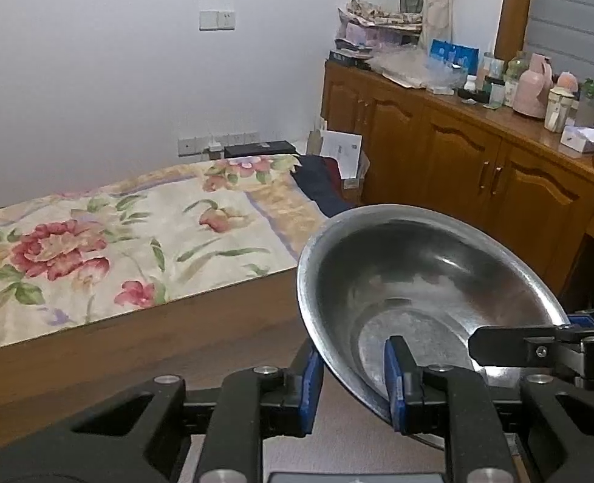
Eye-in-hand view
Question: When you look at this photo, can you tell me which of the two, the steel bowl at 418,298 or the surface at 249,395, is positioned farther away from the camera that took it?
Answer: the steel bowl at 418,298

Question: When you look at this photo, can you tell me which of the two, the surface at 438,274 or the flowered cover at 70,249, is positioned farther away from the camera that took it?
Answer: the flowered cover at 70,249

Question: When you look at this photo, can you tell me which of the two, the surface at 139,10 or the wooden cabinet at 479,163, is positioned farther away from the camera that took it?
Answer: the surface at 139,10

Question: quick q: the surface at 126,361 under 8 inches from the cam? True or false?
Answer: false

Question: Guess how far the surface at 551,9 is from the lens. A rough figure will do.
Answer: about 143 centimetres

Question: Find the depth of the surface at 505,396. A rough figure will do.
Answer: about 9 centimetres

